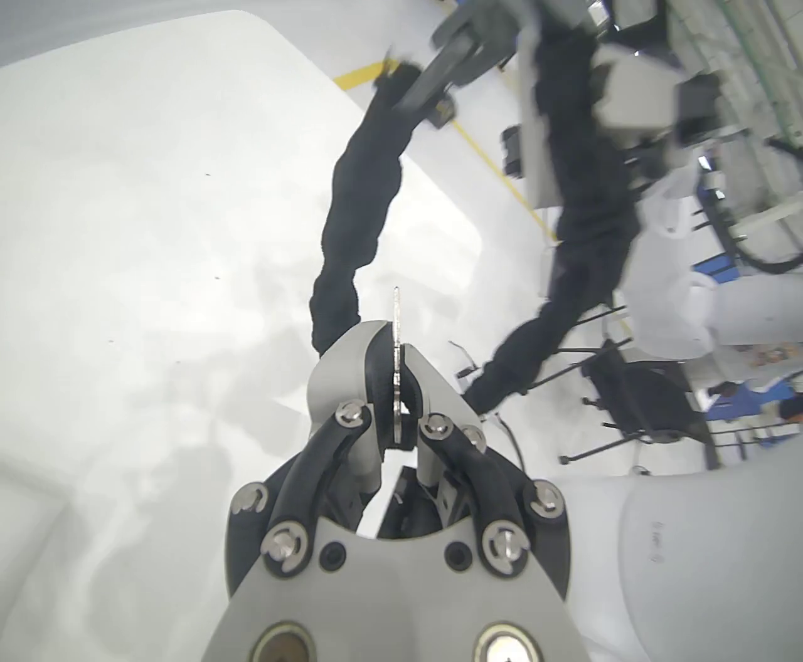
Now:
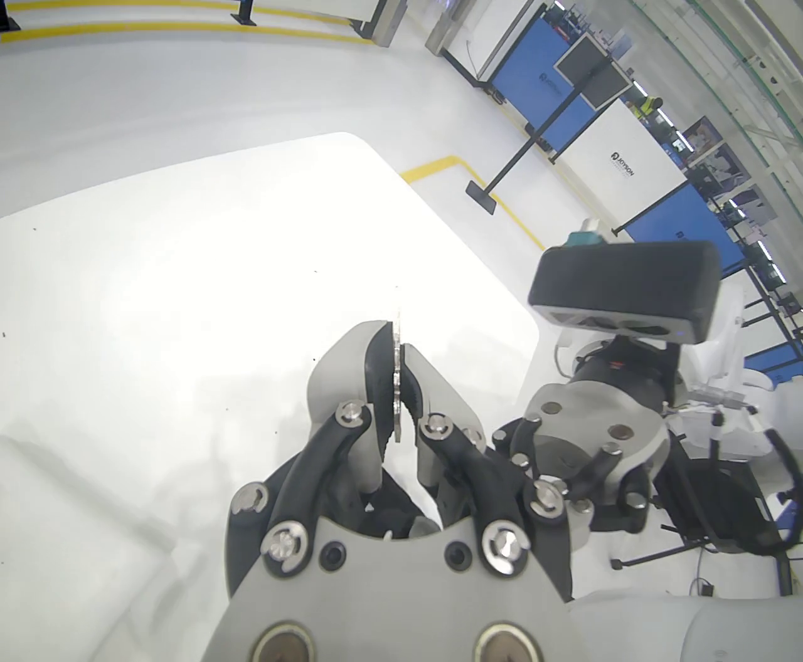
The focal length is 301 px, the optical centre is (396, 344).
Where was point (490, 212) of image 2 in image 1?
[437, 126]
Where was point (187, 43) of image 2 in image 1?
out of view
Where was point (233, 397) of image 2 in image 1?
[116, 325]
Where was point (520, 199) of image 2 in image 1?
[467, 111]
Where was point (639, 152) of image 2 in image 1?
hidden
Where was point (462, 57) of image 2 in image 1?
out of view
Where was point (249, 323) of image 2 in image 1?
[125, 238]
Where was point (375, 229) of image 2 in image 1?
[284, 123]
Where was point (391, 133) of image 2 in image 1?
[316, 28]
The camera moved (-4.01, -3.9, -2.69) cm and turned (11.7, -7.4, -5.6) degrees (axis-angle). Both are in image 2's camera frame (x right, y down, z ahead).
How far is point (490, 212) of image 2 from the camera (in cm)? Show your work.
Match in image 1: (437, 126)
Lens distortion: small
With the camera's turn undone = (437, 126) rotated by (-11.7, 7.4, 5.6) degrees = (487, 210)
Shift in x = 487 - 490 = -3 px, too small to triangulate
Depth ~ 244.8 cm
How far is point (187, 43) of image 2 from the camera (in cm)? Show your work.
Match in image 1: out of view, so can't triangulate
Depth ~ 160.7 cm
